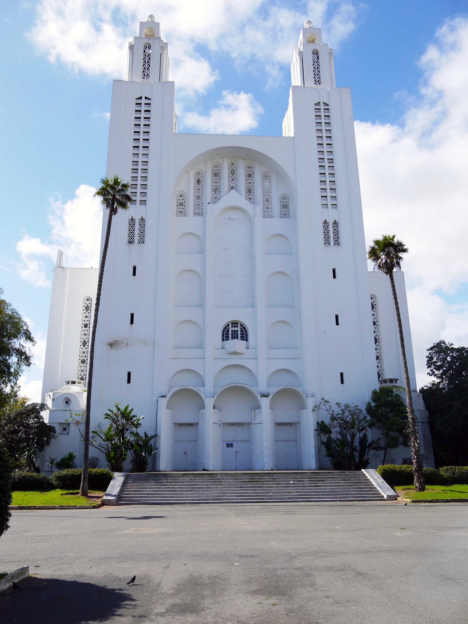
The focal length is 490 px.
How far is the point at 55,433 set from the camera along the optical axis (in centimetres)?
2684

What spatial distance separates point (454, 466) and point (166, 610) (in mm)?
21004

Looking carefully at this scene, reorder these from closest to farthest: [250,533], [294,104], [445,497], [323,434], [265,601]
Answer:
1. [265,601]
2. [250,533]
3. [445,497]
4. [323,434]
5. [294,104]

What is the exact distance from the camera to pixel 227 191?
32875mm

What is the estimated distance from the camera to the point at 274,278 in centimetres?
3125

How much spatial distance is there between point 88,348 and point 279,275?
12.8 metres

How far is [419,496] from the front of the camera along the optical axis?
63.3 feet

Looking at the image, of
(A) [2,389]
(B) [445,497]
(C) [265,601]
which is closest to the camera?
(C) [265,601]

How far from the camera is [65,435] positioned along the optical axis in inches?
1070

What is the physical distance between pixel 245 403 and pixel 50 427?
35.4 ft

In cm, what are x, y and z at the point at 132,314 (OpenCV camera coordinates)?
(-591, 16, 2884)

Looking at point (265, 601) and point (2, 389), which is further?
point (2, 389)

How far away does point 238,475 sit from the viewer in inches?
891

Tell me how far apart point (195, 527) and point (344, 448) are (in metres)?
15.5

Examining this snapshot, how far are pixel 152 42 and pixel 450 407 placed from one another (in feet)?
101

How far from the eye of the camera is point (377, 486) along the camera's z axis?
2120 cm

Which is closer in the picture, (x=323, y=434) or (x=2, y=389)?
(x=2, y=389)

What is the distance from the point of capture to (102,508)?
1789 centimetres

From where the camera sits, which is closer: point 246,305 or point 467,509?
point 467,509

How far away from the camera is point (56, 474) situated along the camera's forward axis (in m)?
21.4

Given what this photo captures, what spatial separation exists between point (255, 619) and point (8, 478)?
414cm

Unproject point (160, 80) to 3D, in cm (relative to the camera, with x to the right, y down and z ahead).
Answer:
(-504, -1588, 3391)

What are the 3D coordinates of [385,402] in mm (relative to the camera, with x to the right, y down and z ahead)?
(8108, 4858, 26500)
